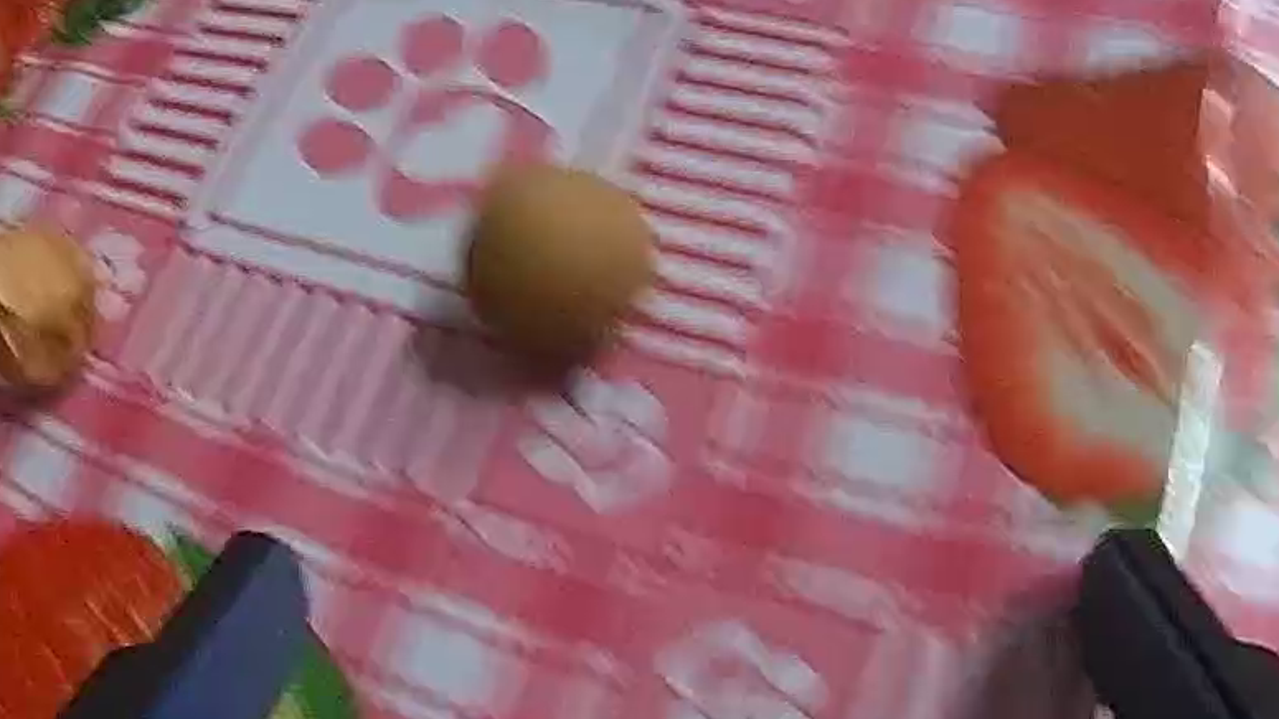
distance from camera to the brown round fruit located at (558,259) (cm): 13
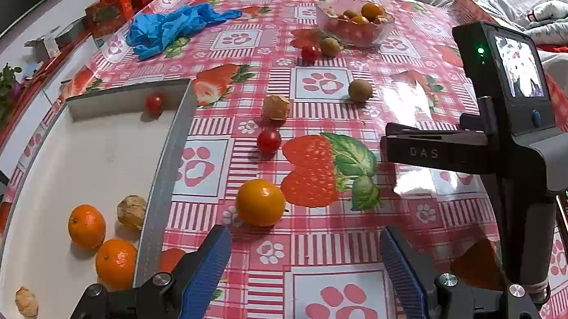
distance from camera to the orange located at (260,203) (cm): 17
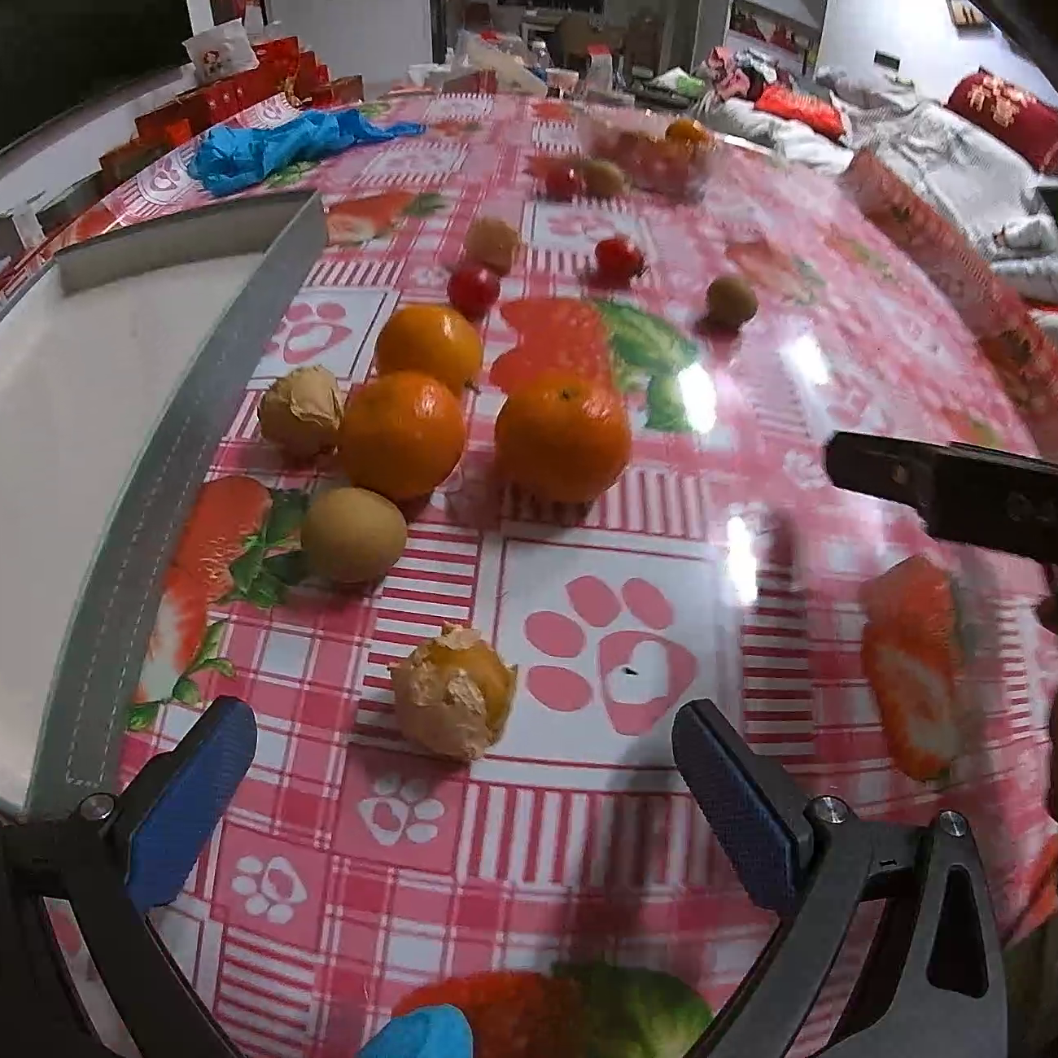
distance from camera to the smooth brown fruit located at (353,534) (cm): 12
